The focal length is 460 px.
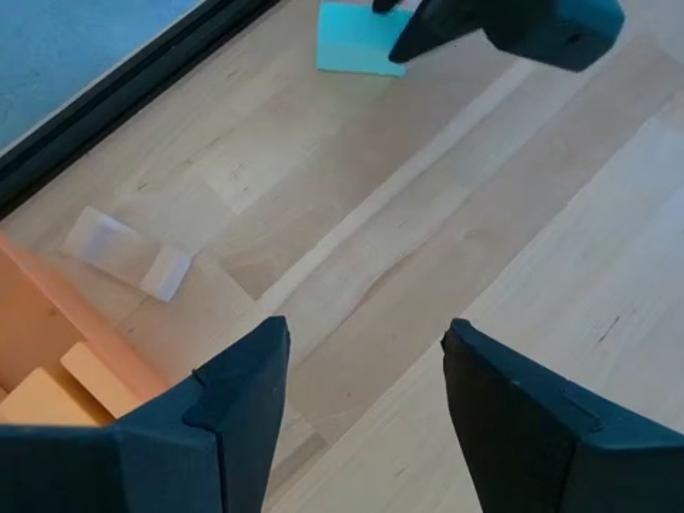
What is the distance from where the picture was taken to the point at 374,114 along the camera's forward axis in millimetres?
319

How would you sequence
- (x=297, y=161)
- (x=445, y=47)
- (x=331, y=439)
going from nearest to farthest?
(x=331, y=439) < (x=297, y=161) < (x=445, y=47)

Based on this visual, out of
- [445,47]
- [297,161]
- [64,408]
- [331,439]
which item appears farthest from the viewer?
[445,47]

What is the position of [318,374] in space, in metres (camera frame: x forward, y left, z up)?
(0.280, 0.015, -0.072)

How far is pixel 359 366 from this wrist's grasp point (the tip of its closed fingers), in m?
0.180

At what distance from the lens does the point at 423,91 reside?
327 millimetres

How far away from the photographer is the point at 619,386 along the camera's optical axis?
0.296 meters

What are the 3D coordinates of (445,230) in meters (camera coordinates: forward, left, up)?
(0.307, -0.067, 0.017)

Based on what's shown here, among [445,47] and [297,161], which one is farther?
[445,47]

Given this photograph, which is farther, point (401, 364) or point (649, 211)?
point (649, 211)

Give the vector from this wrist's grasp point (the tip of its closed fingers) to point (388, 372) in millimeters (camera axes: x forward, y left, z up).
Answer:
(174, -23, -51)

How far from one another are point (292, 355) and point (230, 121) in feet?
0.526

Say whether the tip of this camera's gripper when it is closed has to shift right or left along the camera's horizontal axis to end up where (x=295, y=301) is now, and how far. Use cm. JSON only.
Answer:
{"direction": "left", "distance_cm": 3.4}

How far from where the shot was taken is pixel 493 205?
0.314m

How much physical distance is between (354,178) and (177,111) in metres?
0.127

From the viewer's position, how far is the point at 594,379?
0.295 m

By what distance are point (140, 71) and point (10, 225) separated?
129mm

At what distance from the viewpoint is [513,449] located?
7.3 cm

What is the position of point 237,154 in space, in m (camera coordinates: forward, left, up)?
(0.304, 0.070, 0.068)

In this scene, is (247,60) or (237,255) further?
(247,60)

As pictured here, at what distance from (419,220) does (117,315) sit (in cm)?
20.0

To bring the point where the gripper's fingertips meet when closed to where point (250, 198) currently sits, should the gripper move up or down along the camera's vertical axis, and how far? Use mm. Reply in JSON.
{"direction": "up", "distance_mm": 58}

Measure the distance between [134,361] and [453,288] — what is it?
19.7 centimetres

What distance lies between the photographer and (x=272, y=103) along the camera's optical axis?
1.030 feet

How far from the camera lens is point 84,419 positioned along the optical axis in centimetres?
22.9

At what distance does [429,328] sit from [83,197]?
0.236 metres

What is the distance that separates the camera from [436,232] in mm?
306
